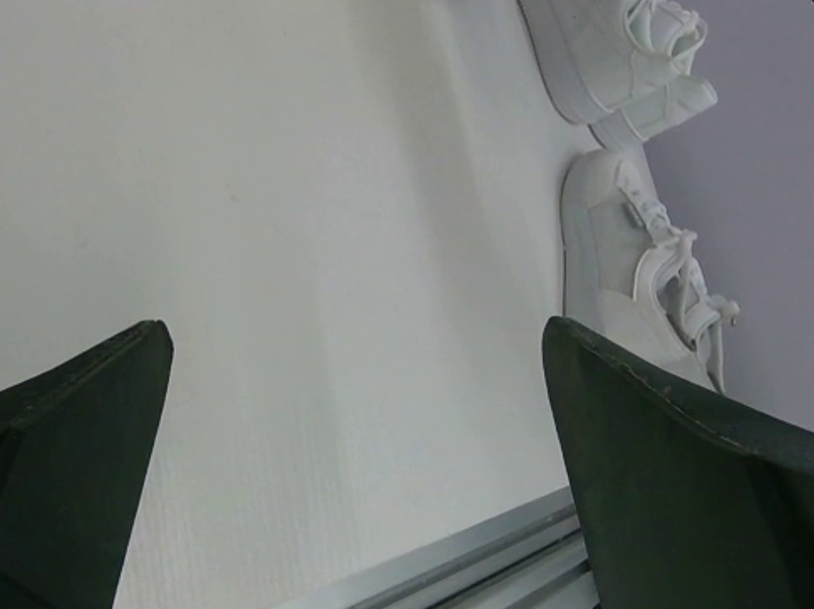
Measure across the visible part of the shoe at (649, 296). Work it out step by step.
Physical span ≈ 20.1 cm
Opposite edges: (563, 197), (723, 382)
Span in the image = sqrt((723 - 563)^2 + (382 - 197)^2) = 245 px
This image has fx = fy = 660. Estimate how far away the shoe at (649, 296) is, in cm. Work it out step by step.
Depth = focal length * physical span / span in the image = 660 * 20.1 / 245 = 54.1 cm
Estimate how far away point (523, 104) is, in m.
0.607
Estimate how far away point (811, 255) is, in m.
0.730
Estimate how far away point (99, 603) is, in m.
0.110
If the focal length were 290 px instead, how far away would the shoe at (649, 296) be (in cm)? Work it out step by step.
Depth = focal length * physical span / span in the image = 290 * 20.1 / 245 = 23.8 cm
